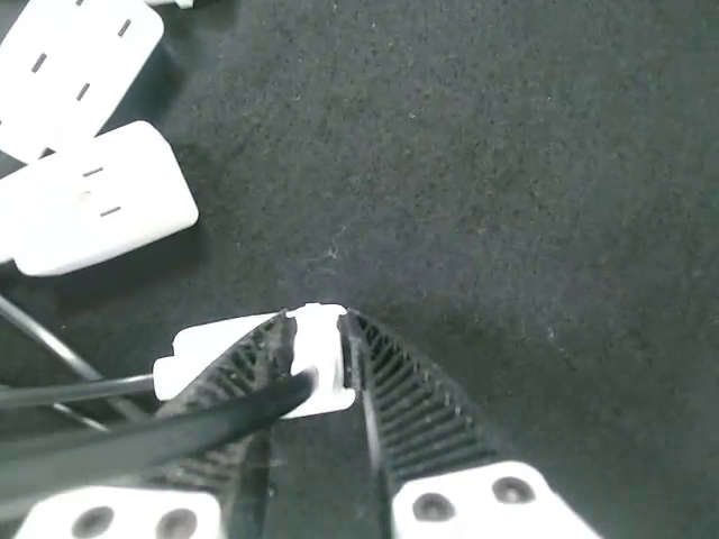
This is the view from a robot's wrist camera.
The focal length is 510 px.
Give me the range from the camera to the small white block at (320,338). 12.5cm
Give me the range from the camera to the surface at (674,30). 17.3cm
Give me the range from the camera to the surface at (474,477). 7.8cm
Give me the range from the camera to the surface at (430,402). 9.6cm
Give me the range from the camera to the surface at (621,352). 16.8cm
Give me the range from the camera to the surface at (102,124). 14.6cm
